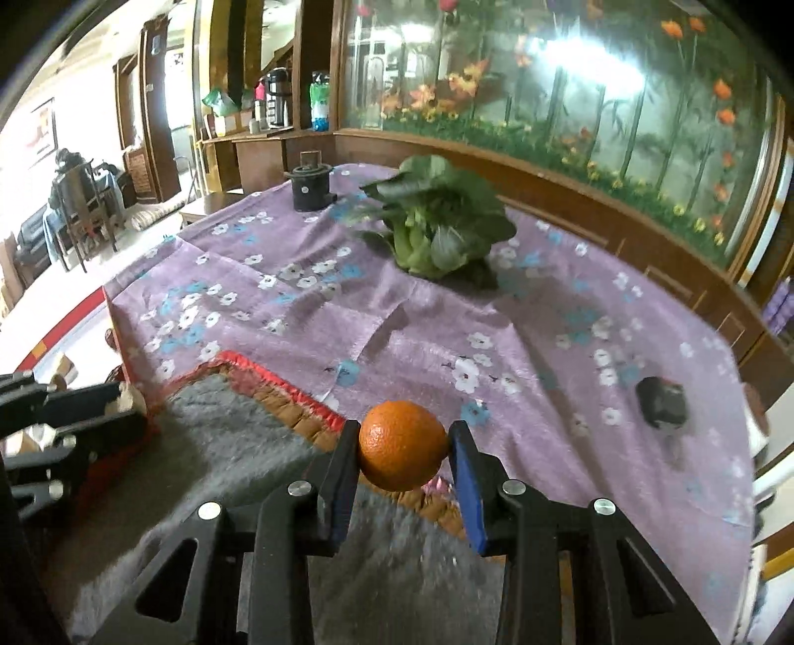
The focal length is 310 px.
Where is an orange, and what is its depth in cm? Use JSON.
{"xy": [401, 439], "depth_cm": 9.9}
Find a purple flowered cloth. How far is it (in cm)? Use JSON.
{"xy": [541, 361], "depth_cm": 24.0}
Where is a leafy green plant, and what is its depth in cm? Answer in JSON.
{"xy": [442, 216], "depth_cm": 24.6}
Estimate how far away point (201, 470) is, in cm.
15.2
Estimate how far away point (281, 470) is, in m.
0.156
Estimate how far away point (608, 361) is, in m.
0.244
